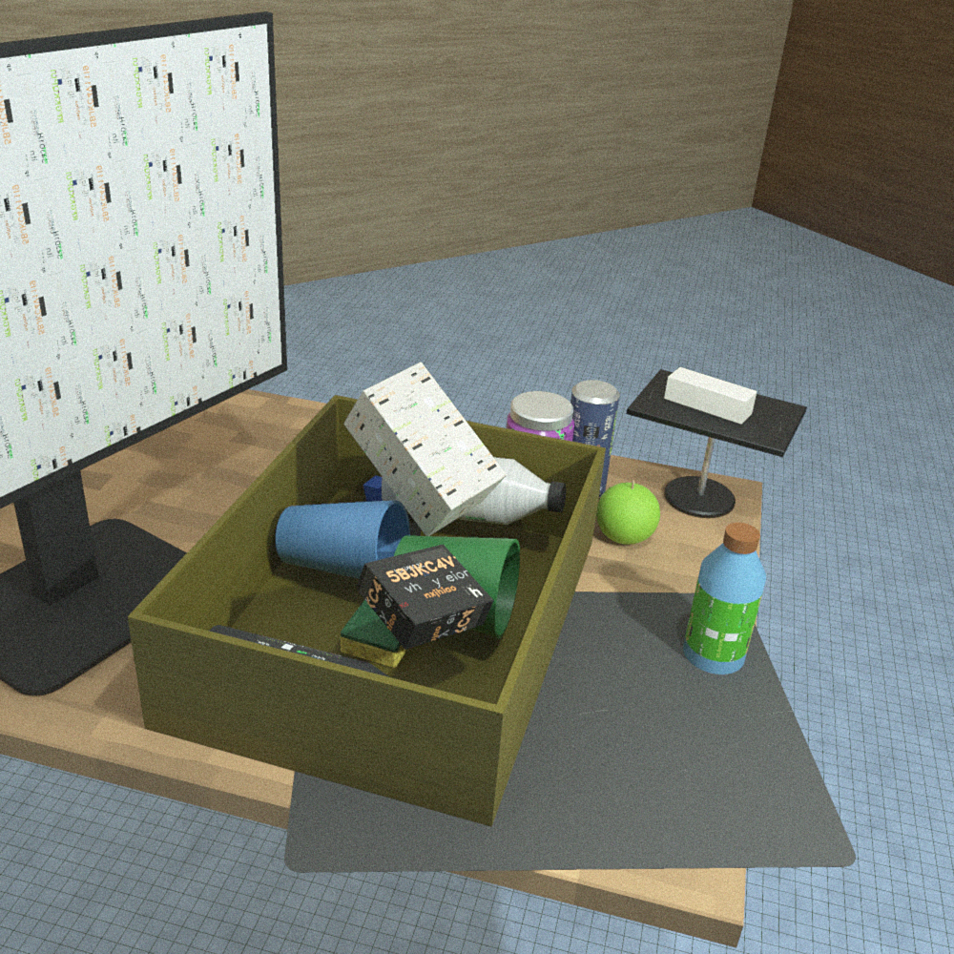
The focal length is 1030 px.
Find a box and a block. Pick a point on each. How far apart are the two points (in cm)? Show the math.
Box: at (424, 595), depth ≈ 83.5 cm
Block: at (710, 395), depth ≈ 111.7 cm
Offset across the image ≈ 34.9 cm
Depth offset = 111.7 - 83.5 = 28.2 cm
Straight-line distance = sqrt(offset across the image^2 + depth offset^2) = sqrt(34.9^2 + 28.2^2) = 44.9 cm
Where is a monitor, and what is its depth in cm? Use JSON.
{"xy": [123, 298], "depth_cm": 89.8}
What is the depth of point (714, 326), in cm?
336.4
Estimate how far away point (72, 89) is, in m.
0.789
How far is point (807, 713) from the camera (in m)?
1.868
